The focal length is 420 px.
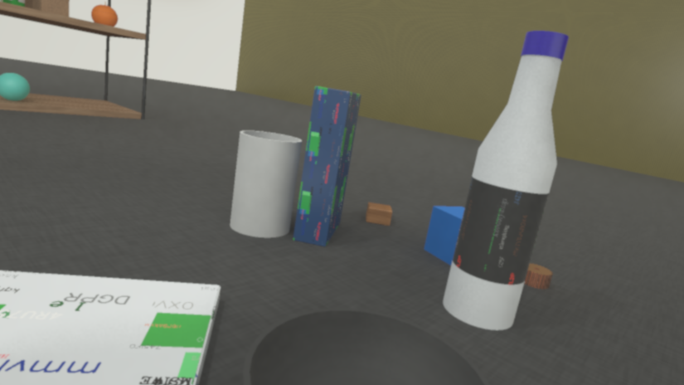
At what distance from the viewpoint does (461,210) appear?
0.491m

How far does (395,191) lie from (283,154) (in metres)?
0.406

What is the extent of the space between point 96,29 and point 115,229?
2.987 feet

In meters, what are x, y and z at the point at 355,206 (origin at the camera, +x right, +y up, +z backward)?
(0.021, -0.021, -0.647)

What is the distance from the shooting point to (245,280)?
0.350 m

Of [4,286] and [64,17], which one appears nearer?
[4,286]

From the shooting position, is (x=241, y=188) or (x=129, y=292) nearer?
(x=129, y=292)

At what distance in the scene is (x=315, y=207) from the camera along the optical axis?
44.7 centimetres

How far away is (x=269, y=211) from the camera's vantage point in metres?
0.448

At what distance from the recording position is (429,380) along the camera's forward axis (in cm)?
23.8

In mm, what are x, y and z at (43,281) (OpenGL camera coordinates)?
(-194, -58, -276)

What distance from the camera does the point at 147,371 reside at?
211 millimetres

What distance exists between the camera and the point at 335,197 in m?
0.458

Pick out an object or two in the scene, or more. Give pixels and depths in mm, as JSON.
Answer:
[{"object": "block", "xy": [379, 213], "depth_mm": 568}, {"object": "bottle", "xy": [508, 193], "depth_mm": 311}, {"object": "mug", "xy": [264, 183], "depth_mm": 439}, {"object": "box", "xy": [326, 164], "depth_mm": 436}]

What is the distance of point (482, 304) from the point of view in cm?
33.1

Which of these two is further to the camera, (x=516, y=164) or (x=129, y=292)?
(x=516, y=164)

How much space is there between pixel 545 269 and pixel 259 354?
13.96 inches

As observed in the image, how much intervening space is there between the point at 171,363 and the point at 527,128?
27.9 cm
